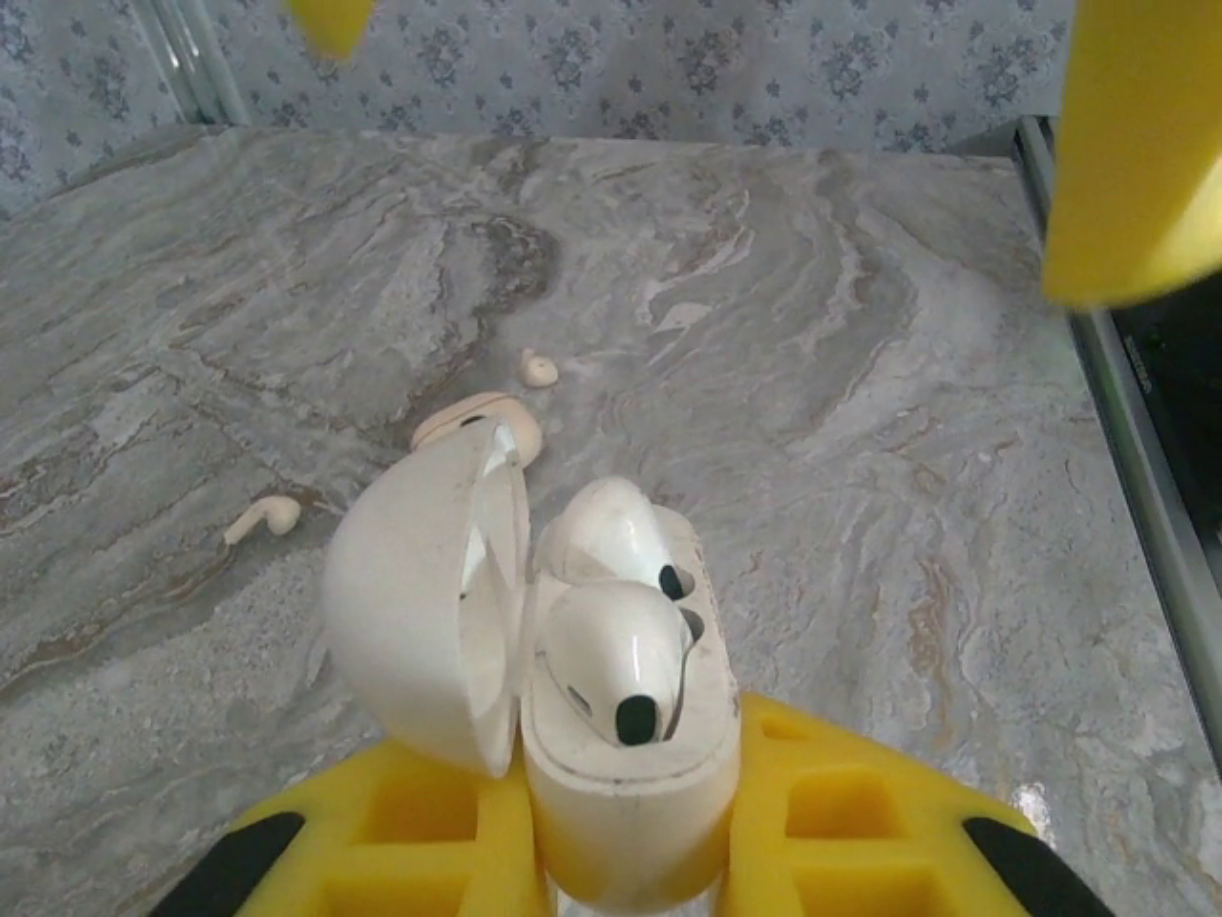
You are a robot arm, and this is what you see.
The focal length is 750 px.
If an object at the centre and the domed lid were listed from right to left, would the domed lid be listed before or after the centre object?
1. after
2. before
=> 1
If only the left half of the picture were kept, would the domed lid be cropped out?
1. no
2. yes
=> 1
